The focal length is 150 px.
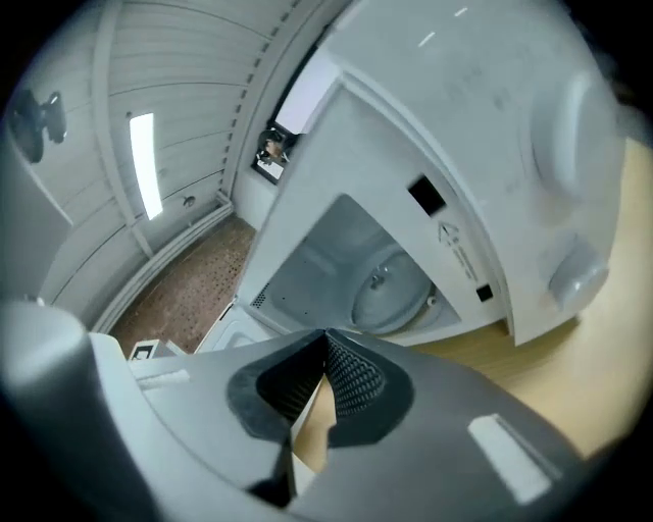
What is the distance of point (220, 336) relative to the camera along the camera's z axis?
233 mm

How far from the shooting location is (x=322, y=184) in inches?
3.28

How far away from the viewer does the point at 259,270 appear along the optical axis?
0.168m

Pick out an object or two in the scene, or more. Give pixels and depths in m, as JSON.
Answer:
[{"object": "plate", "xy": [393, 292], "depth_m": 0.225}]

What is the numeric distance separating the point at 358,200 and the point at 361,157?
23 mm

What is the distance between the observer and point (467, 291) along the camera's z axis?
95 millimetres

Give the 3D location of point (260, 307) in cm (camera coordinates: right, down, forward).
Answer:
(-13.2, 9.9, 29.1)

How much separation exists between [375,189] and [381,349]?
0.285ft

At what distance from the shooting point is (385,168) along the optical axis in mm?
67

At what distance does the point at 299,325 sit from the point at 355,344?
27.0cm

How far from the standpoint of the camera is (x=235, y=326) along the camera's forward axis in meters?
0.254

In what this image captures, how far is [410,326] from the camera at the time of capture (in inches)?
6.50

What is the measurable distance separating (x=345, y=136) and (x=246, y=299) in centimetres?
27.2

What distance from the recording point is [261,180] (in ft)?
7.679

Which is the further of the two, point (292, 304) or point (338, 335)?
point (292, 304)

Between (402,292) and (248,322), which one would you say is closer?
(402,292)

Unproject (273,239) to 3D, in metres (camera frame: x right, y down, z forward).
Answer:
(-0.044, -0.017, 0.127)

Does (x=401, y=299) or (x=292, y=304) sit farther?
(x=292, y=304)
